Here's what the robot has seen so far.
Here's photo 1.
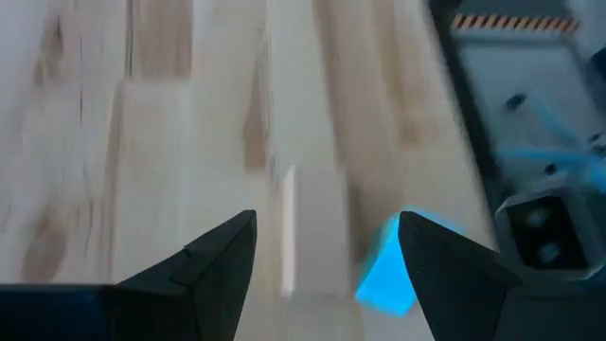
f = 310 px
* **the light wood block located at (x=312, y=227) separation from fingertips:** 36 mm.
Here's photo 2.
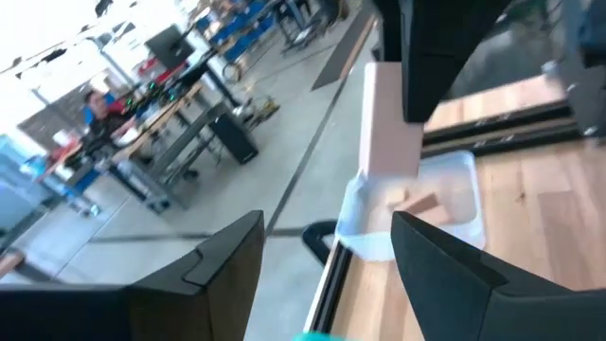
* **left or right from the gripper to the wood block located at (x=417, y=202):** Right.
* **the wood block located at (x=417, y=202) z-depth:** 447 mm.
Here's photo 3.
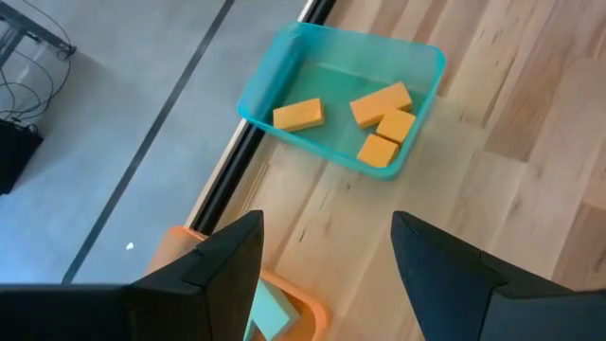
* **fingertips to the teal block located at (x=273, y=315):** 212 mm.
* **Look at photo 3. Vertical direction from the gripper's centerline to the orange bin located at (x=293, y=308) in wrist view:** Down.
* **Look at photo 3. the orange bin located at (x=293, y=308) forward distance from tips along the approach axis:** 143 mm.
